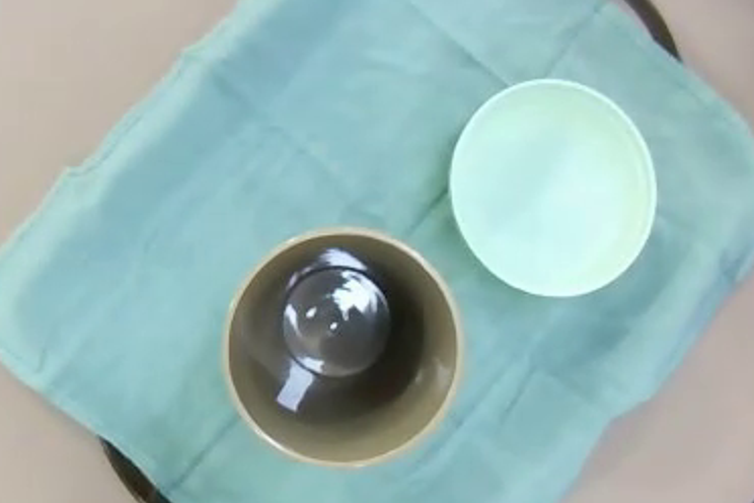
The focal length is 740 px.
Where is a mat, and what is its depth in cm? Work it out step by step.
Location: (175, 224)
Opposite edges: (175, 64), (597, 441)
Apparent size = √((597 - 175)² + (441 - 64)²) = 566 px
Real size ≈ 32.9 cm
Distance from the camera = focal length × real size / apparent size = 740 × 32.9 / 566 = 43.0 cm
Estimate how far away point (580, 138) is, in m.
0.360
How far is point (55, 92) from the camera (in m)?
0.423
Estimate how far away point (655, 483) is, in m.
0.422
